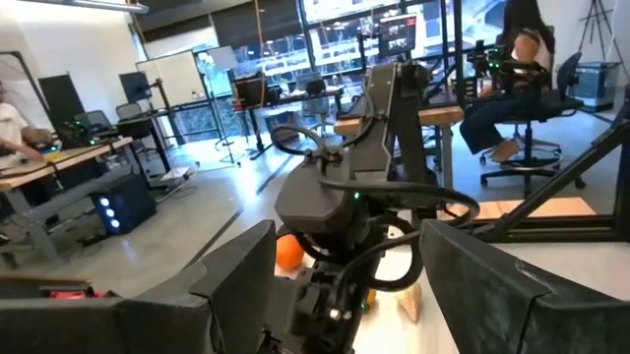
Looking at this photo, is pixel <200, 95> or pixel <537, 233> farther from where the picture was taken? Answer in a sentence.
Comparing pixel <200, 95> with pixel <537, 233>, the object at greater depth is pixel <200, 95>.
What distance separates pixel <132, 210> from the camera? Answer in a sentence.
Measured from the camera, pixel <132, 210> is 10.8 feet away.
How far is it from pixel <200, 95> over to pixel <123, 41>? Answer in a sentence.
The distance of pixel <200, 95> from pixel <123, 41> is about 4.6 feet.
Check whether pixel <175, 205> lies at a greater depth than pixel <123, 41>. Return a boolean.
false
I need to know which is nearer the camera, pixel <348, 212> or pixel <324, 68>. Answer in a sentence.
Of pixel <348, 212> and pixel <324, 68>, the shallower in depth is pixel <348, 212>.
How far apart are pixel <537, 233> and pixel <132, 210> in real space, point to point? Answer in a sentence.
Going straight from pixel <537, 233> to pixel <132, 210> covers 11.7 feet.
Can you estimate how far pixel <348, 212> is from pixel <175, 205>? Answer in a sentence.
Pixel <348, 212> lies at a distance from pixel <175, 205> of about 12.7 feet.
